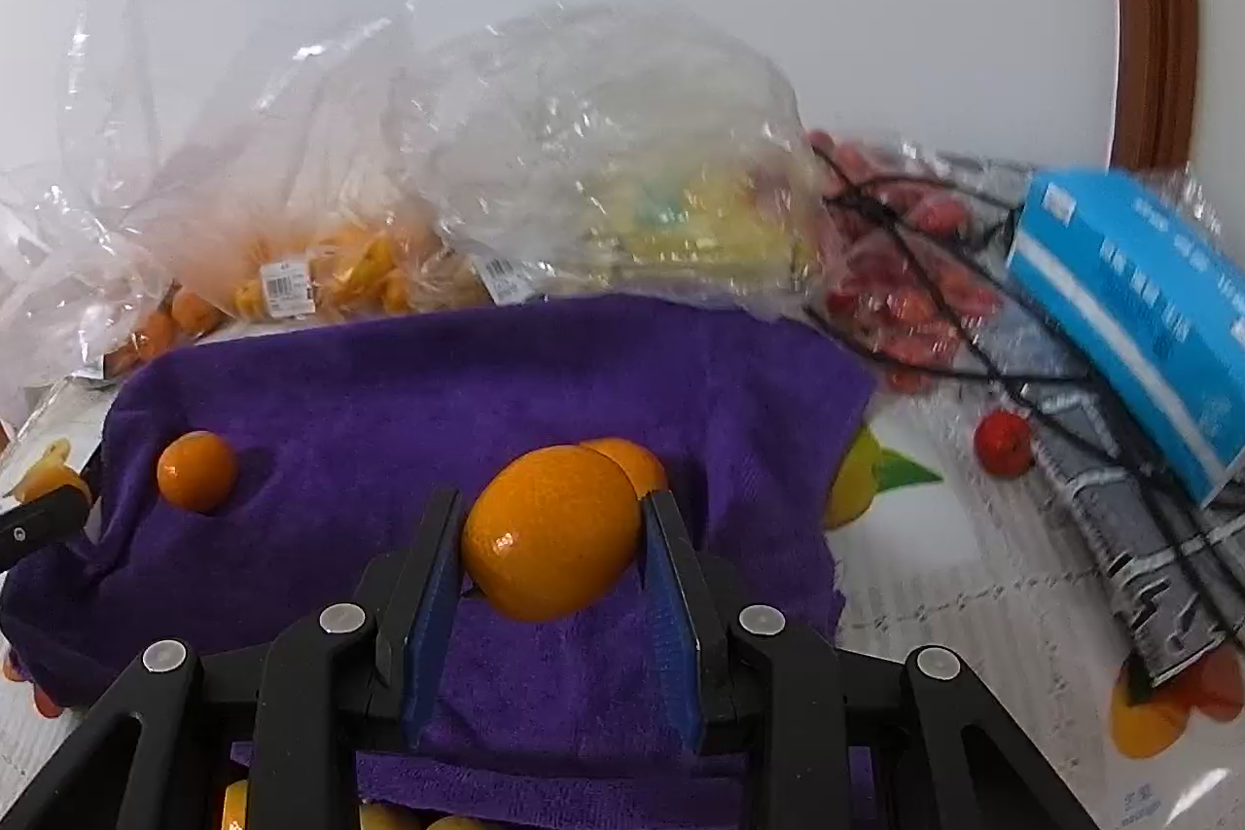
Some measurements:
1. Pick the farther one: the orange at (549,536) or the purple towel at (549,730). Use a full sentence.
Of the orange at (549,536) and the purple towel at (549,730), the one sitting further away is the purple towel.
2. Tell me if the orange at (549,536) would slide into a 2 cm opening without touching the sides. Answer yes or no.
No
